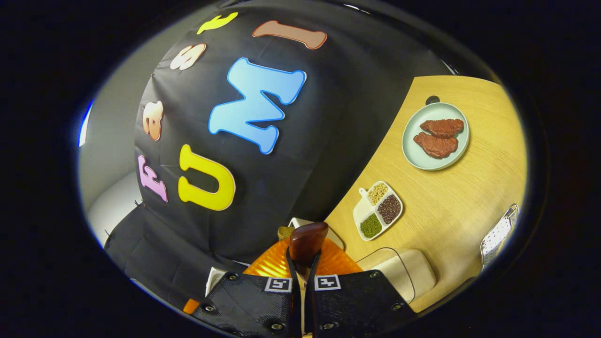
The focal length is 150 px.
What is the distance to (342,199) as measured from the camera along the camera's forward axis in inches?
22.37

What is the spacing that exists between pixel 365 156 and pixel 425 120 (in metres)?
0.284

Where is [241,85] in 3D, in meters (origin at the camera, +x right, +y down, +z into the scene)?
(-0.216, -0.348, 0.425)

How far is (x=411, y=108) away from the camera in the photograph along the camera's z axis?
0.339 metres

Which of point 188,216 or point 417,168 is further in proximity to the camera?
point 188,216

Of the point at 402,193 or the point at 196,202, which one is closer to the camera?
the point at 402,193

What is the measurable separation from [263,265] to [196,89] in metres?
0.703

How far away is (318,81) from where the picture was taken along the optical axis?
0.421 metres

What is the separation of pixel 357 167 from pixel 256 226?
0.542 meters

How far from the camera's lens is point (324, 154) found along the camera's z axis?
52.9 centimetres

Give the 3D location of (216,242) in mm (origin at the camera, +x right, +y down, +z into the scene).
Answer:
(-470, 442, 649)

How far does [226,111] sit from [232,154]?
0.188 m

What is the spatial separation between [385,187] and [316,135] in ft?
0.952

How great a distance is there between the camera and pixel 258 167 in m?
0.552

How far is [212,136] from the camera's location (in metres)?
0.503

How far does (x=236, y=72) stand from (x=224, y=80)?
0.186 ft

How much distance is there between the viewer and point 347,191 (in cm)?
59.0

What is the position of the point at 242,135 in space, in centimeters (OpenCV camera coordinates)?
(-21.4, -14.7, 50.3)

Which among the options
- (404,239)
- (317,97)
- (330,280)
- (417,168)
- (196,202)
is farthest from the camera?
(196,202)

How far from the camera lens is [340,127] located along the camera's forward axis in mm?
488

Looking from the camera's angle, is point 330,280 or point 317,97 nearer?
point 330,280

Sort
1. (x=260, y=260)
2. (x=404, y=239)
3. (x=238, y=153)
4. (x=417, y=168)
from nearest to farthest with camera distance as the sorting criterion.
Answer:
1. (x=260, y=260)
2. (x=404, y=239)
3. (x=417, y=168)
4. (x=238, y=153)

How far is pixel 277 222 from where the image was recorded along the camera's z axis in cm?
65.4
